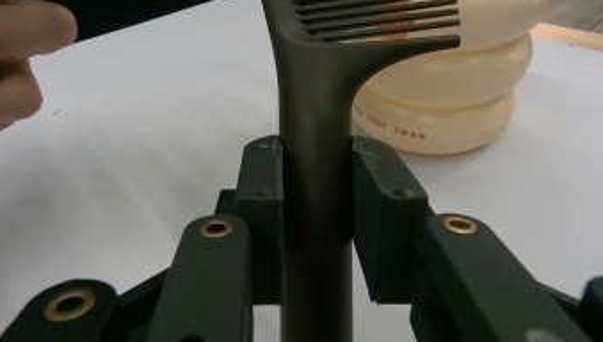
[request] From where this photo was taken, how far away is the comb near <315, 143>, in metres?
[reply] Roughly 0.092 m.
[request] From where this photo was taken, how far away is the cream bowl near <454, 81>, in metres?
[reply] Roughly 0.206 m.
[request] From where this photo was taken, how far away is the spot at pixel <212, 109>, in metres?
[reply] Roughly 0.306 m.
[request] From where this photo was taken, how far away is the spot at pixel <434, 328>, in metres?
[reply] Roughly 0.070 m.
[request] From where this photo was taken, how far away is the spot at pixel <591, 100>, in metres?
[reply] Roughly 0.284 m.
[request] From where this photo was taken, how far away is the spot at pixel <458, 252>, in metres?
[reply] Roughly 0.066 m.
